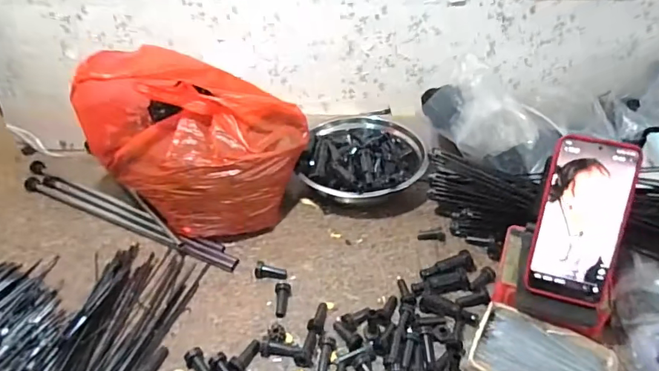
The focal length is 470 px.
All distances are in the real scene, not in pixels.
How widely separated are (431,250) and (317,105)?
1.076ft

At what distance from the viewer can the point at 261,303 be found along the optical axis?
557mm

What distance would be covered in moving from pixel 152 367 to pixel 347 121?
417 mm

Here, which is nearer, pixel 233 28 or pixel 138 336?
pixel 138 336

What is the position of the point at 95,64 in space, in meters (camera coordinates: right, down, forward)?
(-0.250, -0.130, 0.528)

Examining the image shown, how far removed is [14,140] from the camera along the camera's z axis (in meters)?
0.835

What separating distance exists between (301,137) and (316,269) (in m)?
0.177

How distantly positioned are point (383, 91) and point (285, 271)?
362 mm

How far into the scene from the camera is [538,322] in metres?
0.477

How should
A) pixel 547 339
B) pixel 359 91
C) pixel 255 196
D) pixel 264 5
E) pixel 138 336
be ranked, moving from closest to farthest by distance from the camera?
pixel 547 339 < pixel 138 336 < pixel 255 196 < pixel 264 5 < pixel 359 91

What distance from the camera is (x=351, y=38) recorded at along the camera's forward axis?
73.5 cm

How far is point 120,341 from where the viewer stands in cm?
51.6

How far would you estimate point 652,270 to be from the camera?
500 mm

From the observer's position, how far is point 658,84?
65.9 cm

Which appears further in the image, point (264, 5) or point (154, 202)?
point (264, 5)

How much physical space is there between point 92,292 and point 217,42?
16.03 inches

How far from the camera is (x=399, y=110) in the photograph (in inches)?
31.65

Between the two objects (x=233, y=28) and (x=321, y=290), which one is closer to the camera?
(x=321, y=290)

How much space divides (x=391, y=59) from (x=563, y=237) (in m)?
0.411

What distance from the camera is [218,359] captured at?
48.5 centimetres

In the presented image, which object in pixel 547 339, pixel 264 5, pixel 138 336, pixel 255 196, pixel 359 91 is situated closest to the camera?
pixel 547 339

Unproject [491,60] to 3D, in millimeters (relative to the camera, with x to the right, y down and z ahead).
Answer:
(262, -200, 744)

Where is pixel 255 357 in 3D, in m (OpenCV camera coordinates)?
(-0.076, 0.181, 0.498)
